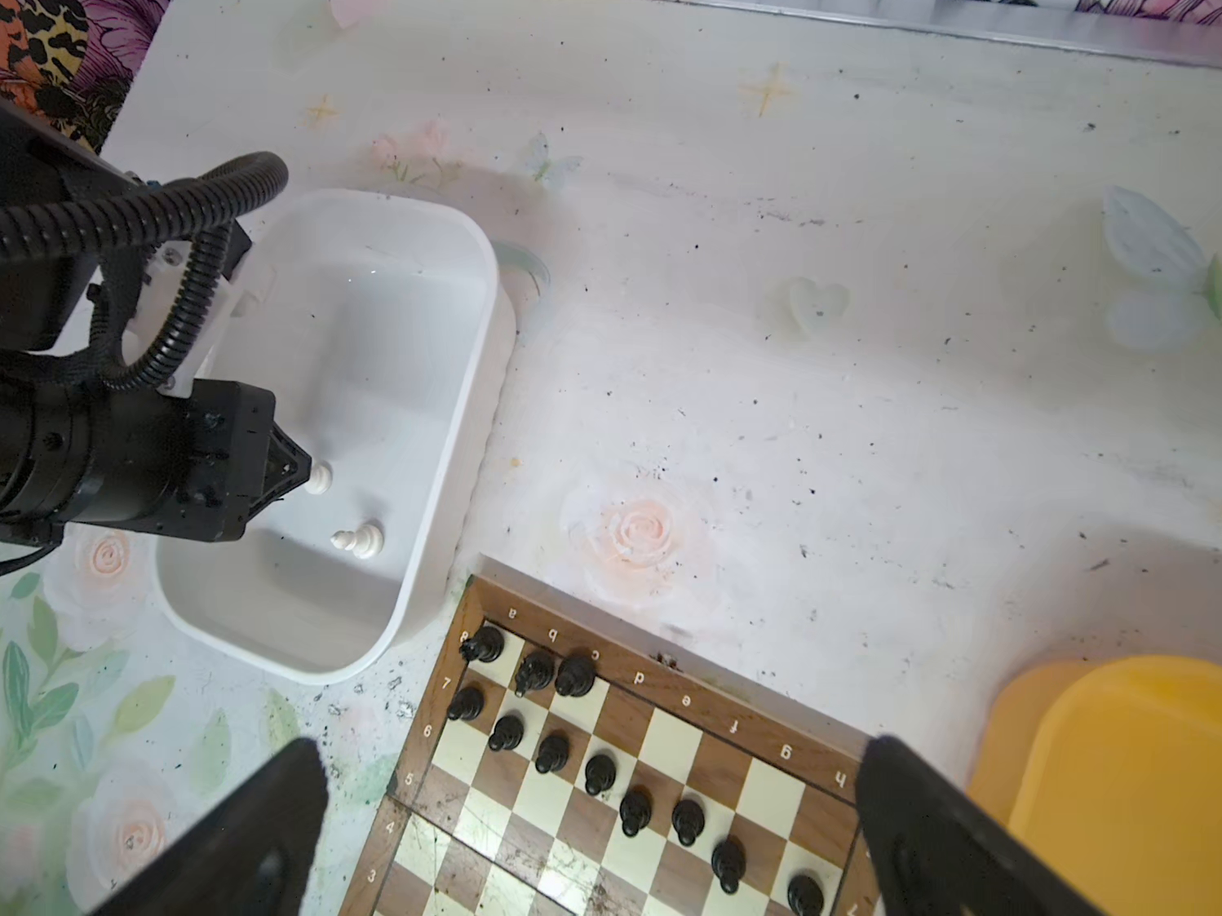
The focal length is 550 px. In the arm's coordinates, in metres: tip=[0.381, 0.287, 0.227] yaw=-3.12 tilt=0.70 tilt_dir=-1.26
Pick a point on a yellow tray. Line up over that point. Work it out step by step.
Yellow tray: at (1180, 784)
Where the gripper would land: (677, 630)
Offset right in the image ≈ 0.218 m
Offset up in the image ≈ -0.056 m
Image right, in the arm's axes = (cos(yaw), sin(yaw)) = (cos(-3.12), sin(-3.12)) = (-1.000, -0.022)
Image up, in the arm's axes = (-sin(yaw), cos(yaw)) = (0.022, -1.000)
Move = offset right × image right + offset up × image up = 0.218 × (-1.000, -0.022) + (-0.056) × (0.022, -1.000) = (-0.219, 0.051) m
Goal = tip + move = (0.381, 0.287) + (-0.219, 0.051) = (0.162, 0.338) m
Length of the move = √((-0.219)² + 0.051²) = 0.225 m
Lined up already (within 0.02 m)? 0.225 ≥ 0.02, so no
